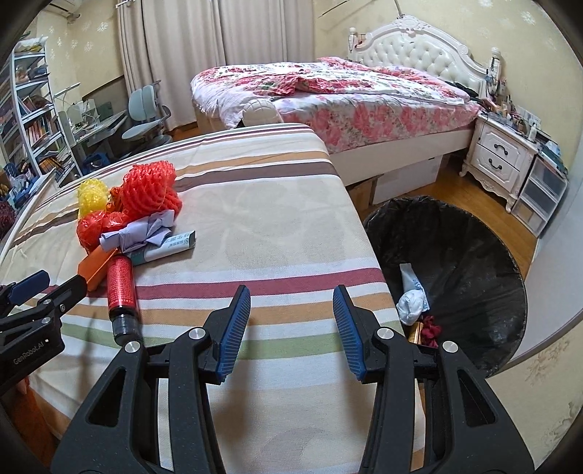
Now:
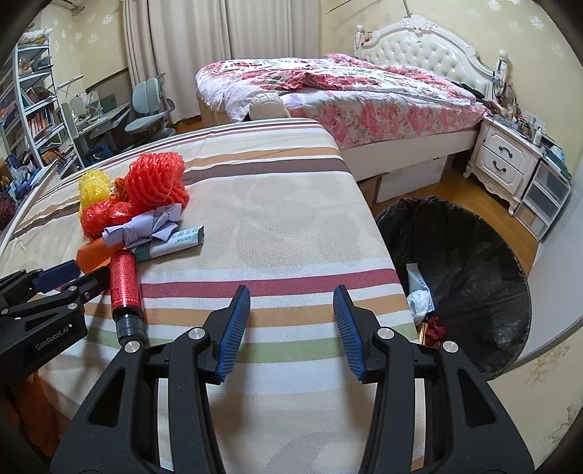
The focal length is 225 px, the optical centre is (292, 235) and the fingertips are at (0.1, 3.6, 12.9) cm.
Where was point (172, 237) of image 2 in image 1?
[165, 242]
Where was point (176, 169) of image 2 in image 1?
[168, 178]
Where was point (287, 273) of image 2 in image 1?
[273, 274]
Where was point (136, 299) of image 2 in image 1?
[131, 300]
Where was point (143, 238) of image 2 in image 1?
[137, 243]
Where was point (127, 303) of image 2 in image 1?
[123, 304]
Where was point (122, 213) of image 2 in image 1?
[116, 222]
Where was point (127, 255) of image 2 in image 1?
[123, 259]
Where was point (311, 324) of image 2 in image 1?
[295, 323]
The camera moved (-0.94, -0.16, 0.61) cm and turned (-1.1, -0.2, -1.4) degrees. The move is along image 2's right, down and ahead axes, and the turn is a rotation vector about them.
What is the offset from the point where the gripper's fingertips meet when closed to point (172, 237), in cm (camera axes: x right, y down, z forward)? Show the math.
Match in image 1: (165, 242)
Lens distortion: too large to triangulate
Estimated depth: about 15.0 cm
Right of the camera: about -8.9 cm
Down from the camera: about 0.1 cm
Offset = (right, down, depth) - fingertips = (-8.9, 0.1, 15.0) - (0.1, 3.6, 12.9) = (-9.0, -3.5, 2.1) cm
If I closed now, would that point be between the fingertips? no
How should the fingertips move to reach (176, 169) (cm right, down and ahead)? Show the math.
Match in image 1: (168, 178)
Lens distortion: too large to triangulate
Estimated depth: about 16.7 cm
Right of the camera: about -9.9 cm
Down from the camera: about -5.6 cm
Offset = (right, down, depth) - fingertips = (-9.9, -5.6, 16.7) - (0.1, 3.6, 12.9) = (-10.0, -9.2, 3.8) cm
If I closed now, would that point be between the fingertips? no
